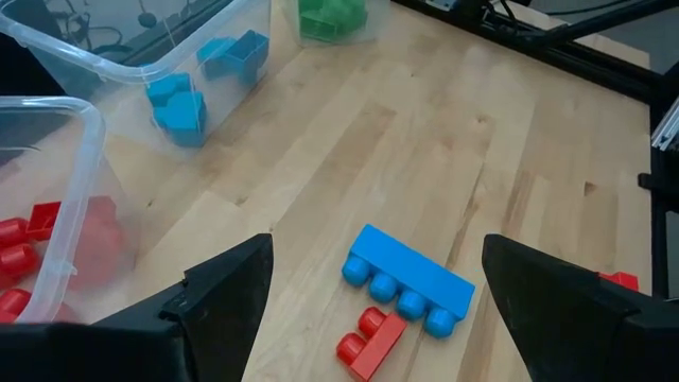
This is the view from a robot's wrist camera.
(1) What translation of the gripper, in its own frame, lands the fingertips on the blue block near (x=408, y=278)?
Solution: Right by 56mm, down by 141mm, forward by 200mm
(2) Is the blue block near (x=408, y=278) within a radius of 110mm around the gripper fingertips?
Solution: Nope
